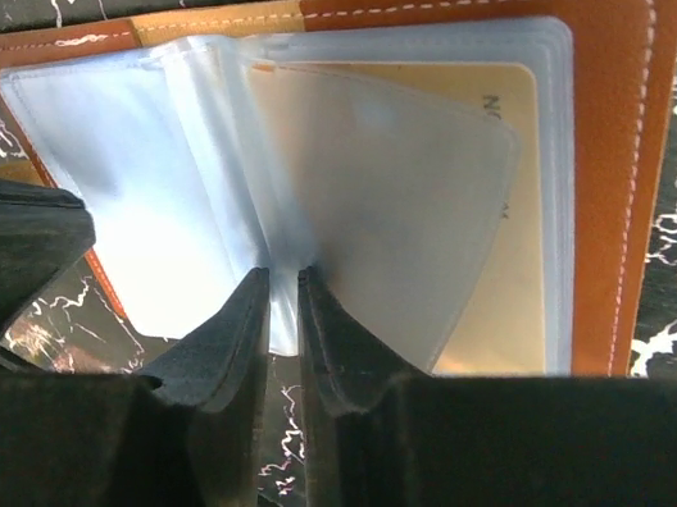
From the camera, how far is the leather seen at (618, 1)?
Roughly 81 millimetres.
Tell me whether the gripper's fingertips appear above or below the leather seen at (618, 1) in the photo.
The gripper's fingertips appear below the leather seen at (618, 1) in the photo.
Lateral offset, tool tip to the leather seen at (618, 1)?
50 millimetres right to line up with the leather seen at (618, 1).
